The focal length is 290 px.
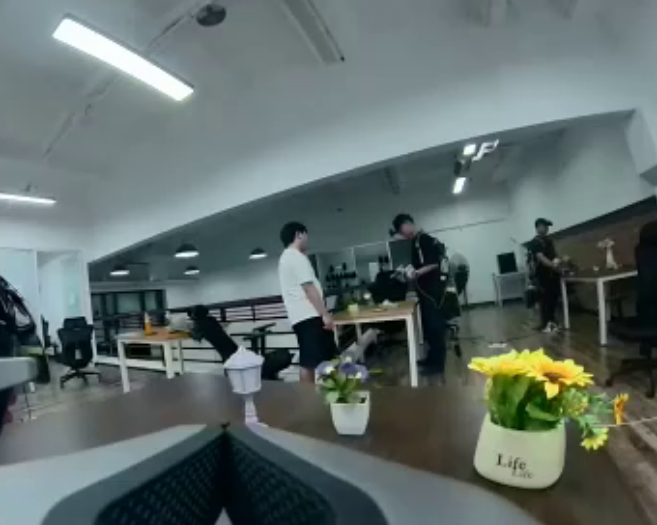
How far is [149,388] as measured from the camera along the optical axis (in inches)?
32.66

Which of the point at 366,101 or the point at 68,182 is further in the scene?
the point at 68,182

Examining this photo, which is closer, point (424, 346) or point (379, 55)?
point (379, 55)

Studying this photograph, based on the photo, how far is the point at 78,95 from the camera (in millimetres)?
2175

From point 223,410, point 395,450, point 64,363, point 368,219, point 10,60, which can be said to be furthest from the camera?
point 368,219

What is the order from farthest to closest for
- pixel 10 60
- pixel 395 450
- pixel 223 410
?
pixel 10 60 > pixel 223 410 > pixel 395 450

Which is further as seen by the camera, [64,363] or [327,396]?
[64,363]

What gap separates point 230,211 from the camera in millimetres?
3411

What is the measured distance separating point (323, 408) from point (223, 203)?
10.394 ft

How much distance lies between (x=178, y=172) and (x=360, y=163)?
243.8 centimetres

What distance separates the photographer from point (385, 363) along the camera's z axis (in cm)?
345.8

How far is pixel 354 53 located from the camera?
2.825m

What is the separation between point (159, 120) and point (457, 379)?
452.7cm

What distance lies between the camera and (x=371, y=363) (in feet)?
11.529

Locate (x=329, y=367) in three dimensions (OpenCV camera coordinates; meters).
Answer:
(0.008, 0.202, 0.555)

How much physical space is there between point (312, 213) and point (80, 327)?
456.3 cm

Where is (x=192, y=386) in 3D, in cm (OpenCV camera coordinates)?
(-44.7, 43.7, 86.6)

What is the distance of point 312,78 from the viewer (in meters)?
2.972

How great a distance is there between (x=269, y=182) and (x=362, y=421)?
2.992 meters

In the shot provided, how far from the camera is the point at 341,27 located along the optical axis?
2.462 m

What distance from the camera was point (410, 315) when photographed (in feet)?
8.386

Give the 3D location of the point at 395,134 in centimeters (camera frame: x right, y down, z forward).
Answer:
(66.8, -119.4, 275.7)

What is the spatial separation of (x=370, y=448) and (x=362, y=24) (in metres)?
3.278
